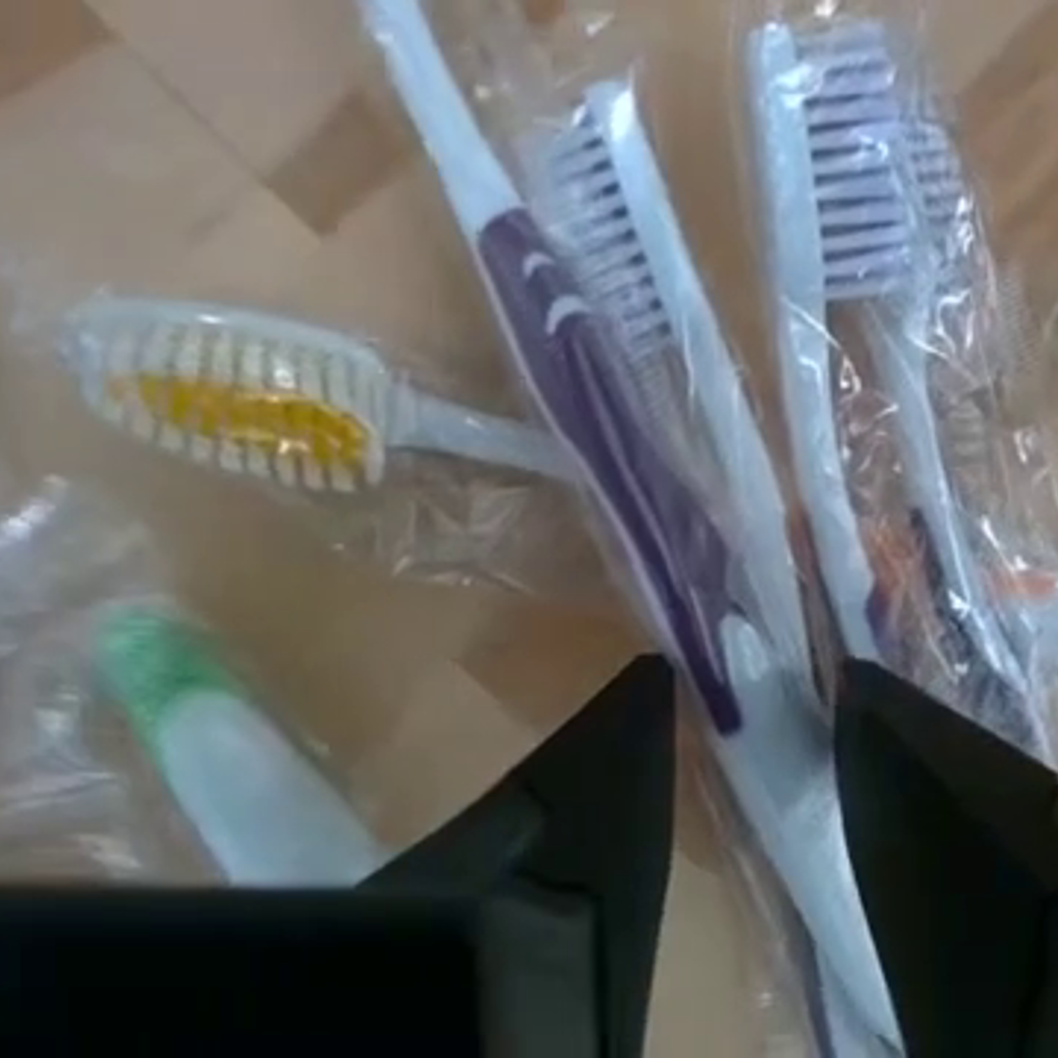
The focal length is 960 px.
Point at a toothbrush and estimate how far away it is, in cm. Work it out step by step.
Position in the image: (251, 392)
Edge pixels: (63, 349), (572, 470)
Size in pixels = sqrt((572 - 63)**2 + (470 - 349)**2) = 523 px
Actual size ~ 5.5 cm
Distance from the camera = focal length * actual size / size in pixels = 960 * 5.5 / 523 = 10.1 cm
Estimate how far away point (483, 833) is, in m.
0.065
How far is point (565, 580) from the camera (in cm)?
11.7
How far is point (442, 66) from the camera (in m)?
0.106
